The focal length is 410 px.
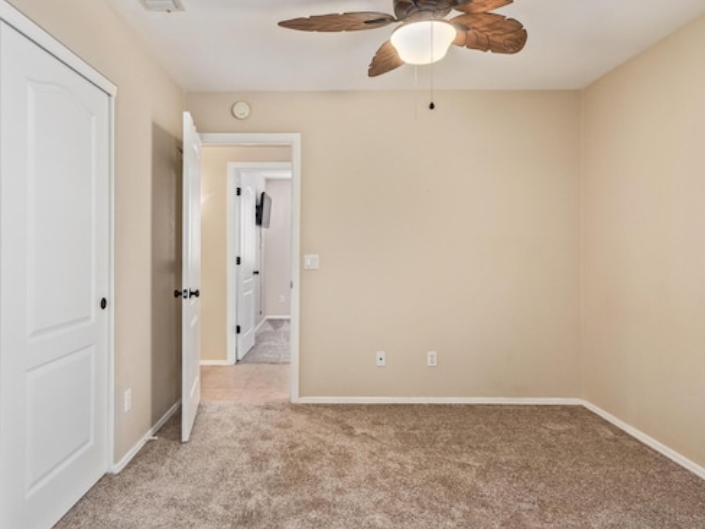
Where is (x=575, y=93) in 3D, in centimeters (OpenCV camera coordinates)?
(176, -137, 339)

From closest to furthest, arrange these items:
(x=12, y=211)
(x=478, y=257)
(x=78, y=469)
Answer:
(x=12, y=211) < (x=78, y=469) < (x=478, y=257)

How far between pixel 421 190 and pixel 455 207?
0.31 metres

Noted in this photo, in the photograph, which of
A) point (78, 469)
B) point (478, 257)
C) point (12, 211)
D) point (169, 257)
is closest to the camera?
point (12, 211)

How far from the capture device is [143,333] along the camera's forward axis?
2.49 metres

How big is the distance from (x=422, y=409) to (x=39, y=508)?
95.9 inches

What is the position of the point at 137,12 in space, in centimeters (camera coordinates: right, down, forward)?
(-114, -134, 204)

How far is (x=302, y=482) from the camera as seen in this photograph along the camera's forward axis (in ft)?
7.17

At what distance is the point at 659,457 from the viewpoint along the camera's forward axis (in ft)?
8.66

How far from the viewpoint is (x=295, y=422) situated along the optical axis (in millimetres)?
2922

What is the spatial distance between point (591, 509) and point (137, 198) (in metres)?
2.87

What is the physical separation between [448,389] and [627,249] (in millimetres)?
1624

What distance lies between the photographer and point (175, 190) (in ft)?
9.81

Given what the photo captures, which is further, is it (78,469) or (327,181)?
(327,181)

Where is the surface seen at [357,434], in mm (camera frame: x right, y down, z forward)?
(21, 1116, 2780)

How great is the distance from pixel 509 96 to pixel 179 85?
260cm

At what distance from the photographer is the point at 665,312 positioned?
8.78ft

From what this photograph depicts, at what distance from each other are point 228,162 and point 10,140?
2.87 meters

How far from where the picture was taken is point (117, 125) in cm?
210

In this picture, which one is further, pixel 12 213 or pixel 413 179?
pixel 413 179

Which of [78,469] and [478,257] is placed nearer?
[78,469]

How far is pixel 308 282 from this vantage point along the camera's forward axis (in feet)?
10.8

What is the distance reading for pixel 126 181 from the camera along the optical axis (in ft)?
7.27
